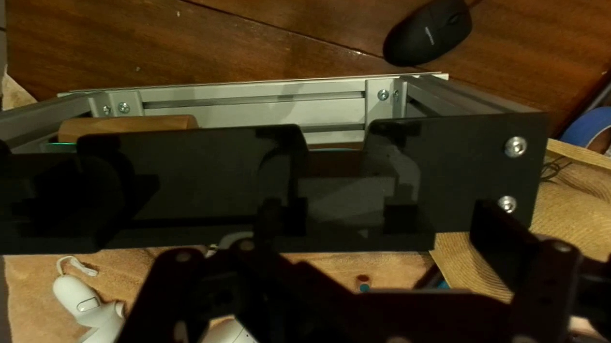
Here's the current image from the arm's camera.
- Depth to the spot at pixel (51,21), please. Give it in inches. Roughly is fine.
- 17 in.
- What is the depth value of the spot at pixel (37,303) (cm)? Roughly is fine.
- 58 cm.
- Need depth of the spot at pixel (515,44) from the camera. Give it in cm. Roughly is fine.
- 46 cm.
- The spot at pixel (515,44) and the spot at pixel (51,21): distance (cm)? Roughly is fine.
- 58 cm.
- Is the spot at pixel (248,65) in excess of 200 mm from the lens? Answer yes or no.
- Yes.
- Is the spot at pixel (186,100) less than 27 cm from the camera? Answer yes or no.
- No.
